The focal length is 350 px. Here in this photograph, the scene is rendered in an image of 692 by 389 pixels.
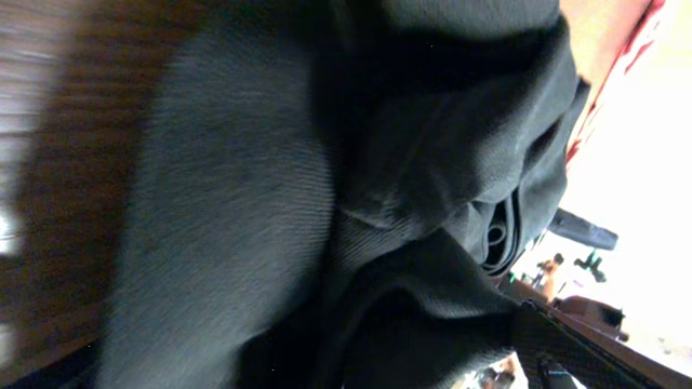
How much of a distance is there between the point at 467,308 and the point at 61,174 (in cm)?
9.6

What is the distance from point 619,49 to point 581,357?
0.574 m

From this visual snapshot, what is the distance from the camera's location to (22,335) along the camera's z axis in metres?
0.071

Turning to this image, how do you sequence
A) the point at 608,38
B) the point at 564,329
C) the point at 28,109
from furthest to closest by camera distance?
the point at 608,38 > the point at 564,329 > the point at 28,109

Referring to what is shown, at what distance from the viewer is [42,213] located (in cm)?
6.3

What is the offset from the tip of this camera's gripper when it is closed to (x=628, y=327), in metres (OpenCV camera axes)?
(0.337, 0.126, 0.321)

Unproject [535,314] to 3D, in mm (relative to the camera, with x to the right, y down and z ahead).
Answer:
(46, 30, 86)

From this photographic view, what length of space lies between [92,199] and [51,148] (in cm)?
1.2

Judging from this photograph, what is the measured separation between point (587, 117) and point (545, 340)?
1.968ft

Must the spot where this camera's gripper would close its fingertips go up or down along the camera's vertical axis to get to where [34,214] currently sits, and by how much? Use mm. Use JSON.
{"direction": "up", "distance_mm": 30}

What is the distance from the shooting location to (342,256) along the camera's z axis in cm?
9.6

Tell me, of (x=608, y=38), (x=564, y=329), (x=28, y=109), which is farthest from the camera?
(x=608, y=38)

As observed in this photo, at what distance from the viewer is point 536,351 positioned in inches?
3.29

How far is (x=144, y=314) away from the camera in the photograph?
2.61 inches

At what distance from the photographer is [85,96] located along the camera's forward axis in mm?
60

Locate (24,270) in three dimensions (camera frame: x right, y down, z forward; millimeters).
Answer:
(-61, 14, 65)

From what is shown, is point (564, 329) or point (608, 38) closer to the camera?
point (564, 329)

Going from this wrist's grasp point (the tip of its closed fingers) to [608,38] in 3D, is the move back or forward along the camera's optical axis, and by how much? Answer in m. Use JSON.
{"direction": "forward", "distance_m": 0.288}

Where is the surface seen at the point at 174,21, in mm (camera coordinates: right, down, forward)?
(-32, -32, 65)

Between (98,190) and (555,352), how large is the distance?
10.2 cm

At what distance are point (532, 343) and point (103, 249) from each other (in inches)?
3.98

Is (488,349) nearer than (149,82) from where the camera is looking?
No

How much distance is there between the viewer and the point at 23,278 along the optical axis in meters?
0.066

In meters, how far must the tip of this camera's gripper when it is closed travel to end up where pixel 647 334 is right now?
0.488

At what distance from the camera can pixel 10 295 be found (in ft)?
0.215

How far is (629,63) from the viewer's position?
0.573m
